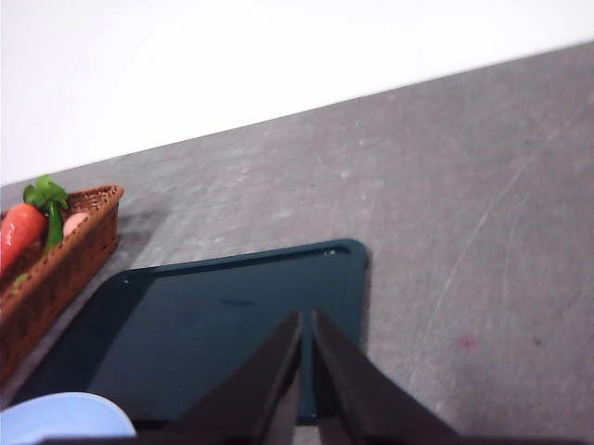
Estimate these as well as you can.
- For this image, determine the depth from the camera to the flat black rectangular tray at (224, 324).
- Roughly 32.1 centimeters from the viewpoint.
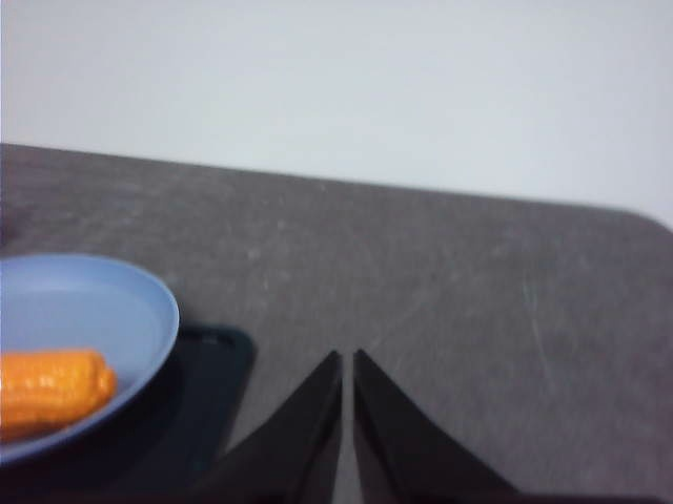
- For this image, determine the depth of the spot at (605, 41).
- Roughly 62.7 centimeters from the viewpoint.
